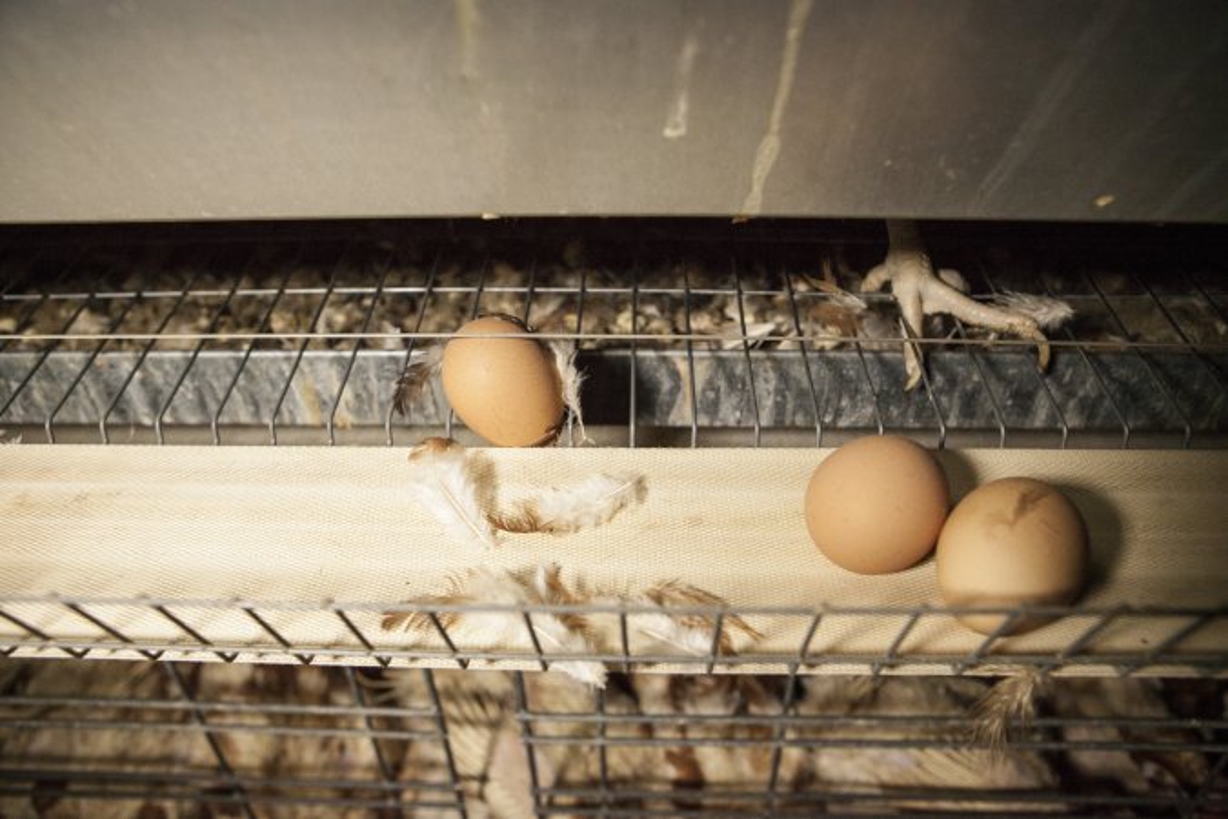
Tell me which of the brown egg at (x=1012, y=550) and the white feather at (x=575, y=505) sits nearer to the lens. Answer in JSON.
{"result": "brown egg"}
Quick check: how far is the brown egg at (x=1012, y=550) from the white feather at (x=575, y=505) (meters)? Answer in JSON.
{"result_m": 0.155}
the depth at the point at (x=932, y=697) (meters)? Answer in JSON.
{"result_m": 0.465}
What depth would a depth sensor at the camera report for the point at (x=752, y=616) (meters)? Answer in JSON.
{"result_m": 0.310}
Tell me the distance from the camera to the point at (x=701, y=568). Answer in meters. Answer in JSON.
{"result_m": 0.321}
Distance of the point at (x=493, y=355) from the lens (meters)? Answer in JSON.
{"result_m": 0.345}
